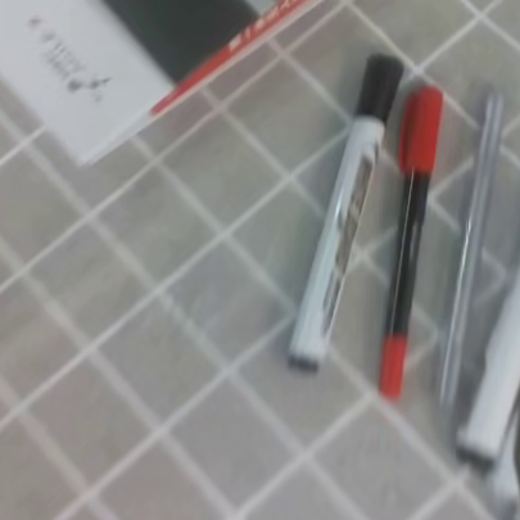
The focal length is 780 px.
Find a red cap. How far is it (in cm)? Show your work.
Position in the image: (424, 105)
Edge pixels: (414, 171), (426, 86)
Apparent size = √((426 − 414)² + (171 − 86)²) = 86 px
Physical size ≈ 3.7 cm
Distance from the camera = focal length × physical size ÷ apparent size = 780 × 3.7 ÷ 86 = 33.6 cm
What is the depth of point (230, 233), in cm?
32.6
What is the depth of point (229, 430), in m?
0.312
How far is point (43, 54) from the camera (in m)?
0.327
